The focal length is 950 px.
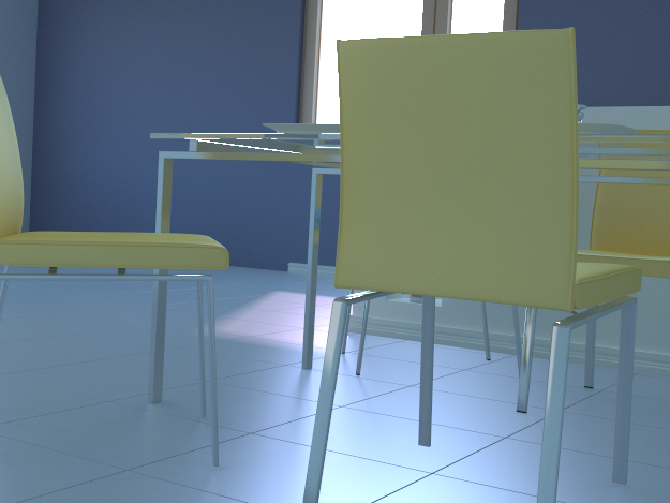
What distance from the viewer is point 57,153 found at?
731 cm

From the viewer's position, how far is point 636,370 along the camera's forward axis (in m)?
2.93

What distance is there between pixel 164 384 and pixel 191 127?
4.53 meters

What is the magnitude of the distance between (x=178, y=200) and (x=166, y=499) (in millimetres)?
5383

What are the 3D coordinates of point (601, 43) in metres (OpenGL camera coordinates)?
(1.42, 1.11, -5.17)

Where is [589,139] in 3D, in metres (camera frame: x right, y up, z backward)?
(0.40, 0.18, -1.54)

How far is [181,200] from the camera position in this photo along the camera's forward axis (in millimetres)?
6673

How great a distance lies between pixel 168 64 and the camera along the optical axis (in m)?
6.71

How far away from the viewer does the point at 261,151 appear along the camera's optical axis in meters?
2.20

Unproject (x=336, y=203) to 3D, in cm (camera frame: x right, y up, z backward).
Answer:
(0, 31, -603)

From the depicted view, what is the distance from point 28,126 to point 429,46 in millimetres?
6646

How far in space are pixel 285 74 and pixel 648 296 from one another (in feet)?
12.3

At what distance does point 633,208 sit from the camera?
2474 mm

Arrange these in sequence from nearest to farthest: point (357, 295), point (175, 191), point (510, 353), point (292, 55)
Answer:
point (357, 295)
point (510, 353)
point (292, 55)
point (175, 191)

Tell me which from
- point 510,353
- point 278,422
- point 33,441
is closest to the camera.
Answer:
point 33,441

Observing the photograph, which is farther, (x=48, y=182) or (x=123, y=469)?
(x=48, y=182)

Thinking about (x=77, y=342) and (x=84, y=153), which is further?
(x=84, y=153)

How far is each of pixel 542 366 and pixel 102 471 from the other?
5.64ft

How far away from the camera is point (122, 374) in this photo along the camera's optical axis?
7.80 feet

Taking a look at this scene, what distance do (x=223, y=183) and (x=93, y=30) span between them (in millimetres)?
1713

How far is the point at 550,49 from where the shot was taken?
4.09 ft

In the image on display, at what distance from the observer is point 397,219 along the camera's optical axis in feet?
4.57

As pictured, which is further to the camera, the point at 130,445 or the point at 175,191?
the point at 175,191
